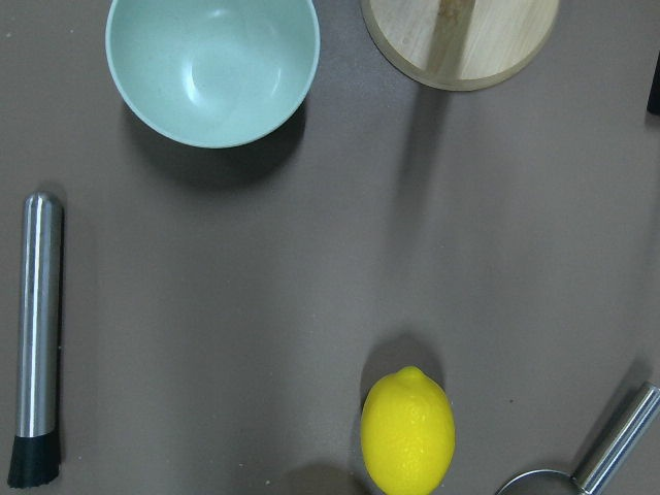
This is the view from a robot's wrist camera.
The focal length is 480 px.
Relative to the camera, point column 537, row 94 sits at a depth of 36 cm.
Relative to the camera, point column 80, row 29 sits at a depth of 35 cm.
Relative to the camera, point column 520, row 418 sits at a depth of 37 cm.
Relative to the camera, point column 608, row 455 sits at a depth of 35 cm.
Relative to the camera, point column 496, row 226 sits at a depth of 36 cm.
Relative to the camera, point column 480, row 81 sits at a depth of 36 cm.
